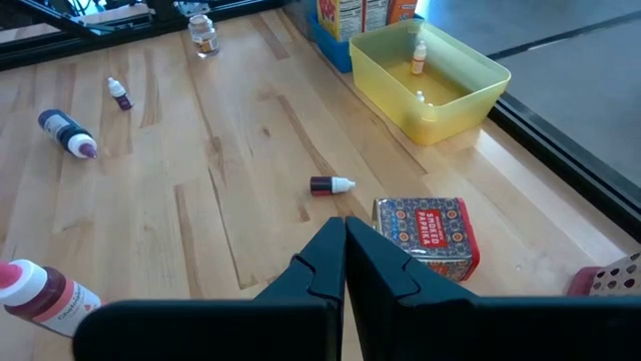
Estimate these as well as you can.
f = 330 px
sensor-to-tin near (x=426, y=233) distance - 28 centimeters
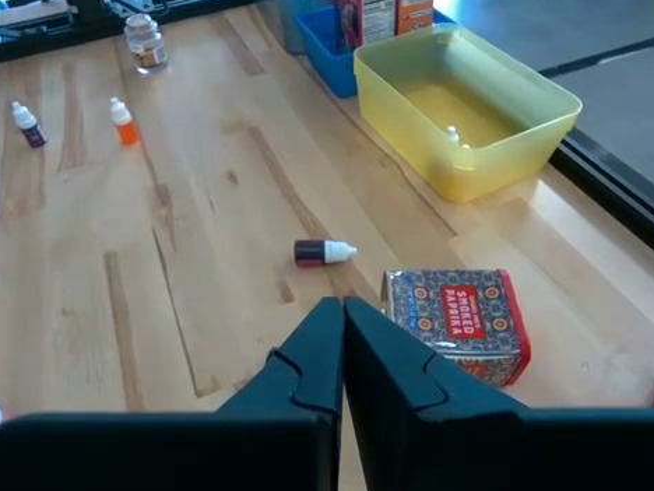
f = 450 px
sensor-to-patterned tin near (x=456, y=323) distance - 28 centimeters
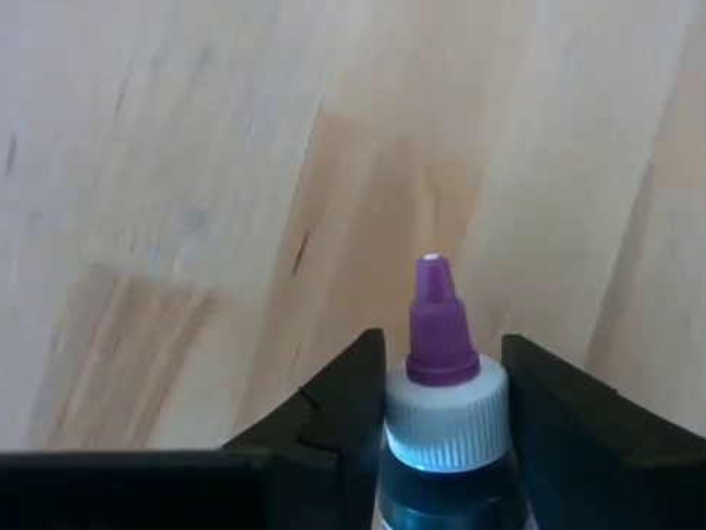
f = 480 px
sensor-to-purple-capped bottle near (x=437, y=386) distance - 9 centimeters
